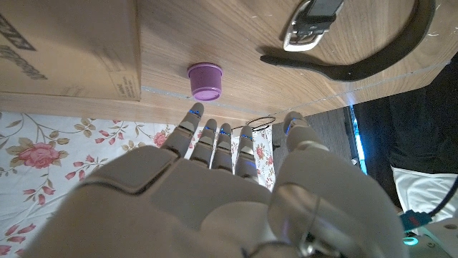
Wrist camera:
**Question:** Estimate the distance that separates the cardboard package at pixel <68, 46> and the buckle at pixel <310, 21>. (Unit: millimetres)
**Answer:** 234 mm

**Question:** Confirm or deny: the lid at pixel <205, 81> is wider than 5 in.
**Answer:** no

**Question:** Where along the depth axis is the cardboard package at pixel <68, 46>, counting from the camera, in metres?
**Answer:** 0.108 m

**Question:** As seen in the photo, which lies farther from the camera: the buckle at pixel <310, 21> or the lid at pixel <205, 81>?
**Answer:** the lid

